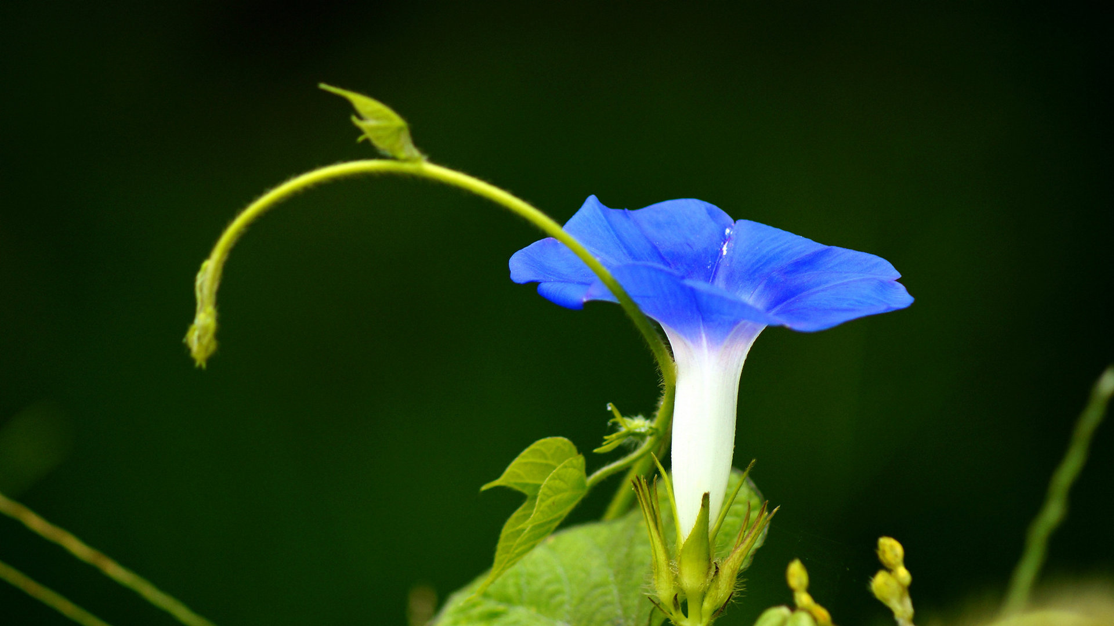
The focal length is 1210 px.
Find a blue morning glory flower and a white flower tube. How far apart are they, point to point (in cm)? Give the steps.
Blue morning glory flower: at (708, 306), depth ≈ 14.2 cm
White flower tube: at (705, 419), depth ≈ 15.1 cm
Gap across the image ≈ 1.4 cm
Depth gap = 15.1 − 14.2 = 0.9 cm
Straight-line distance = √(gap across the image² + depth gap²) = √(1.4² + 0.9²) = 1.7 cm
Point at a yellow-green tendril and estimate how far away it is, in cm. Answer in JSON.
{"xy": [386, 166], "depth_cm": 13.1}
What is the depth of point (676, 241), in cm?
16.5
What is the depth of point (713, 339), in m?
0.15
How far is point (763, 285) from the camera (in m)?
0.16
